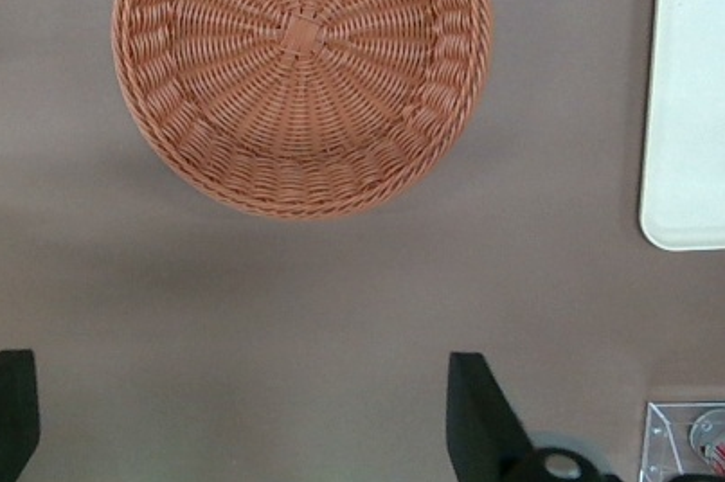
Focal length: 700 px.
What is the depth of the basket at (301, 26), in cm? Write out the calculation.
True size ≈ 28.9 cm
Edges: (114, 28), (490, 28)
Size in pixels = 490 − 114 = 376 px
Distance = focal length × true size / size in pixels = 700 × 28.9 / 376 = 53.8 cm
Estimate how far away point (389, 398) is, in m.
0.667
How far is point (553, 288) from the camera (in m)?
0.642
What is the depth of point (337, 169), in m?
0.591
